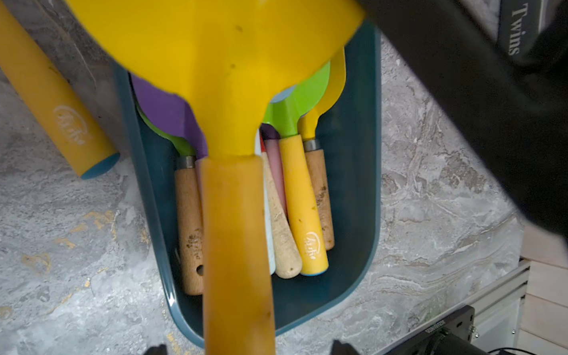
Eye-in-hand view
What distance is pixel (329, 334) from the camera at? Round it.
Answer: 30 cm
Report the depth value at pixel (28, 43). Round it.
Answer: 12 cm
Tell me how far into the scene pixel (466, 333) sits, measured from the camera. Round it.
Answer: 46 cm
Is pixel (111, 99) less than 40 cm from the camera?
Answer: yes
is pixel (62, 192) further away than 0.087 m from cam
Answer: yes
